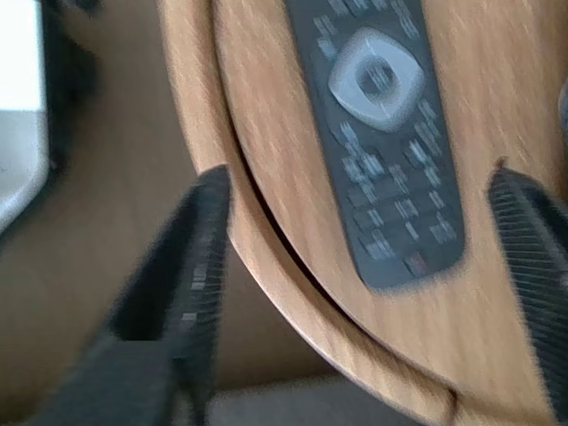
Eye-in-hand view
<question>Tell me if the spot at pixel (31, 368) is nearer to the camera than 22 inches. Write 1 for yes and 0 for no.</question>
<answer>0</answer>
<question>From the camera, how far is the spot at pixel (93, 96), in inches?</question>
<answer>30 inches</answer>
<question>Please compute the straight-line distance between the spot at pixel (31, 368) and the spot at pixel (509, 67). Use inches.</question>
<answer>32 inches</answer>
